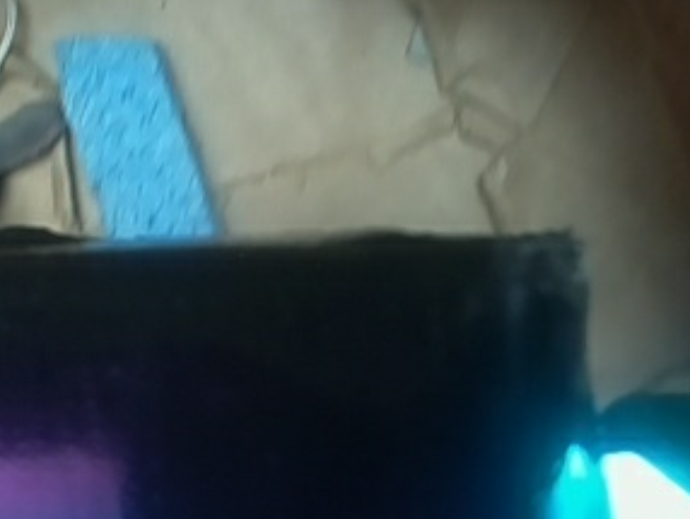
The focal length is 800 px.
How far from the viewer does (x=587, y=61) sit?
0.212 metres

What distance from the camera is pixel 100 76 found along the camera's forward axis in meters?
0.187

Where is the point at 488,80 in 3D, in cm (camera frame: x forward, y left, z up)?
(21.1, -3.8, 4.6)

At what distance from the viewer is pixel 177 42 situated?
0.200 metres

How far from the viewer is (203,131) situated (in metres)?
0.205

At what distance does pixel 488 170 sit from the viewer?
21.6 cm

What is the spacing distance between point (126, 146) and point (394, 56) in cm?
7.3

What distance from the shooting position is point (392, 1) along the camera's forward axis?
8.08 inches

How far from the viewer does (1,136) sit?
0.189 meters

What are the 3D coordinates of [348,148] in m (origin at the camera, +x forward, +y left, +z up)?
(0.211, -0.001, 0.029)

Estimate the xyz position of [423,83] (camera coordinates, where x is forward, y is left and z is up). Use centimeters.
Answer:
(21.1, -2.1, 4.6)

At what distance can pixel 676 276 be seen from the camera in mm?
224

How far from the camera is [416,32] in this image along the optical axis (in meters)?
0.207
